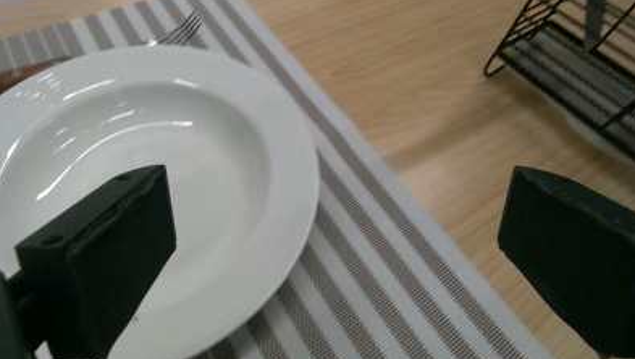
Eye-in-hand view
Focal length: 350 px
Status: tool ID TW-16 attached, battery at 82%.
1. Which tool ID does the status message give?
TW-16
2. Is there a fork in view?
Yes, the prongs of a fork can be seen past the edge of the plate.
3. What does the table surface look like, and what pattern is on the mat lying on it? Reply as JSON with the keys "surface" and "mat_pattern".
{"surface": "light wood", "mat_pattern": "stripes"}
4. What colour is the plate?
White
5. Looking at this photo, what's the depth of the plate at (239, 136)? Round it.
Somewhere near 0.24 metres.
